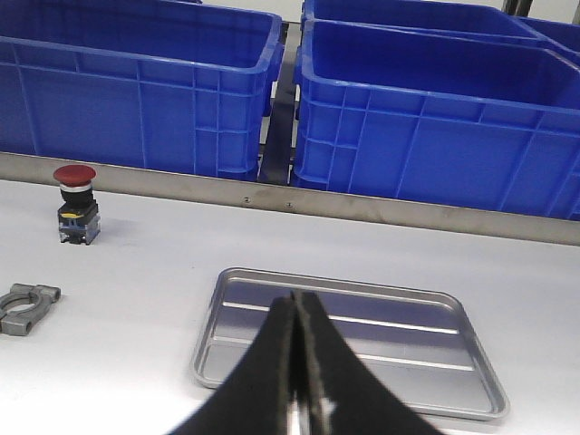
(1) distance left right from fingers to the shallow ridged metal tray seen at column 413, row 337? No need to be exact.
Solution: 0.11 m right.
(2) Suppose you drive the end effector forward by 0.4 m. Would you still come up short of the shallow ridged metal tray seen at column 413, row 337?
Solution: No.
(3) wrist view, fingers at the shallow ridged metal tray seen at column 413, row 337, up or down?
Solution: Down.
